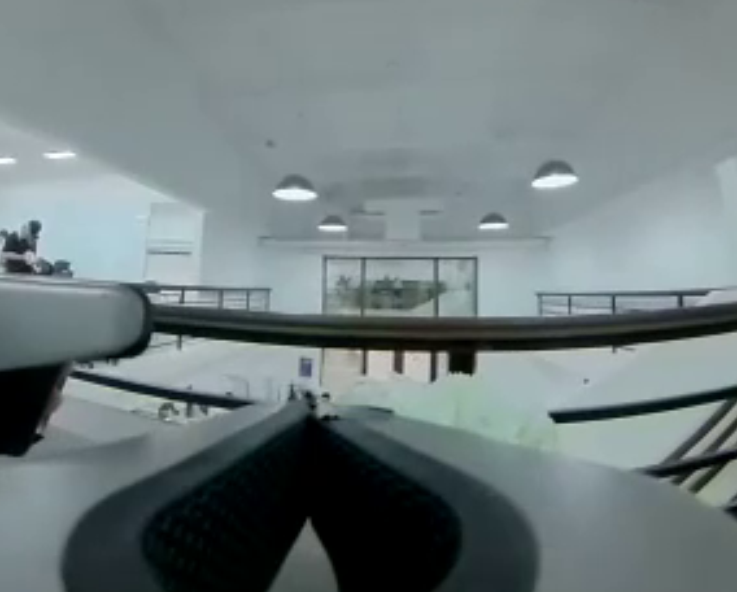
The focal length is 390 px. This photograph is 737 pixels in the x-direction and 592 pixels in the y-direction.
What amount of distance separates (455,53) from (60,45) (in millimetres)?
3834

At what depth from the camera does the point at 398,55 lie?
366.4 centimetres

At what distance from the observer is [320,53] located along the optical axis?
3.56m

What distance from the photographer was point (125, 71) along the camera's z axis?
9.566ft

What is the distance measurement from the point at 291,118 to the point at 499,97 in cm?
274.7

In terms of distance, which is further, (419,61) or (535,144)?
(535,144)

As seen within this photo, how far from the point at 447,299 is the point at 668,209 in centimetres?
407.4

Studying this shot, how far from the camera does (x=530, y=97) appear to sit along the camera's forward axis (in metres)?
4.41

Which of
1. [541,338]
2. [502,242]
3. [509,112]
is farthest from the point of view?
[502,242]

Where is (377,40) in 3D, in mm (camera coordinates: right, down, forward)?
(156, -2543, 3404)

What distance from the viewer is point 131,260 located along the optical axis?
533.2 cm

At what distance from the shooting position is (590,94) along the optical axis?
4.27 metres

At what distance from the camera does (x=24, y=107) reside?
6.949 feet

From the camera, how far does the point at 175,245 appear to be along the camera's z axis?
5487 millimetres

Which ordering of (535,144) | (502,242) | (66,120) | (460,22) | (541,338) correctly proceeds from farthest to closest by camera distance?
(502,242) > (535,144) > (460,22) > (66,120) > (541,338)

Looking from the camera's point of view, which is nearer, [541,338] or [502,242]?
[541,338]

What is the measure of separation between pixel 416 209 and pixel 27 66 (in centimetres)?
591.0

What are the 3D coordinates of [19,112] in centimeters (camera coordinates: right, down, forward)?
(-271.5, -131.1, 209.6)

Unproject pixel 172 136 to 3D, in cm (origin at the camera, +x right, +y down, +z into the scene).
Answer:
(-230.8, -183.2, 397.0)

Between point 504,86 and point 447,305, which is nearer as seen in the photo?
point 504,86

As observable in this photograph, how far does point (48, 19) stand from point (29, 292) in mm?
3665

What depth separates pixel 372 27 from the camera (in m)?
3.20

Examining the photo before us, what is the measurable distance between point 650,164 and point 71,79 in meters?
5.94
